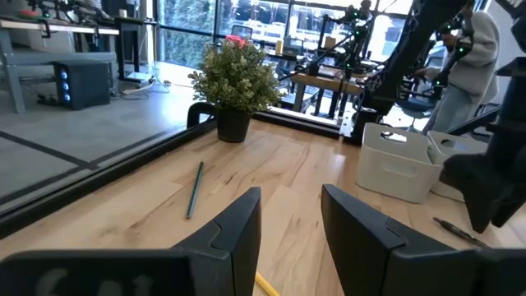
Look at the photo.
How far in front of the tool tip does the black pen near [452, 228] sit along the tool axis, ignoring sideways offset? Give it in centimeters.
approximately 25.3 cm
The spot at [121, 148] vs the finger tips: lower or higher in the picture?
higher
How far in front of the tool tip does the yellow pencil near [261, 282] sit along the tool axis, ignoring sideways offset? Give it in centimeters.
approximately 11.9 cm
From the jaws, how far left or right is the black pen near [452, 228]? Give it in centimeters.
right: 28.3 cm
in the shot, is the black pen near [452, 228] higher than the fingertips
no
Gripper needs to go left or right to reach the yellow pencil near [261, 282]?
left
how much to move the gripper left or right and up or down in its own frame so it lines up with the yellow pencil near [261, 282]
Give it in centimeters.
left: 1.5 cm, down: 17.1 cm
